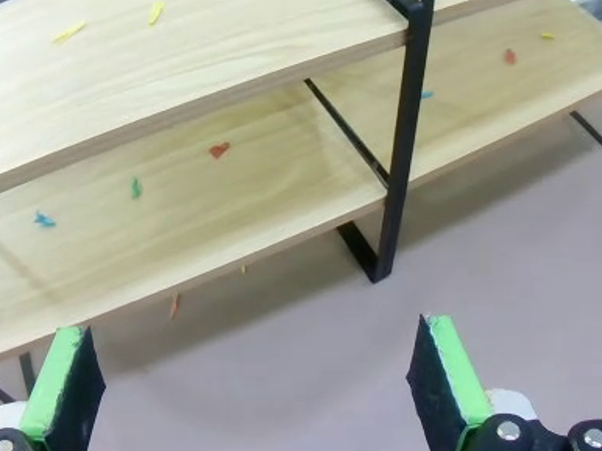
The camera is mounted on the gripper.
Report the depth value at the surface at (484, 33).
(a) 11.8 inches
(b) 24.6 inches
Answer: (b) 24.6 inches
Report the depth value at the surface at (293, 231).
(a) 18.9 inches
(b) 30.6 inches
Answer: (a) 18.9 inches
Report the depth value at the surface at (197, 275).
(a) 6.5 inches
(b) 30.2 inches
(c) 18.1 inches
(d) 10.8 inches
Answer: (c) 18.1 inches
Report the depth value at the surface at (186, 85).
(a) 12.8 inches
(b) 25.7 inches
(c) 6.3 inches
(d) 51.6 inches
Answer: (a) 12.8 inches
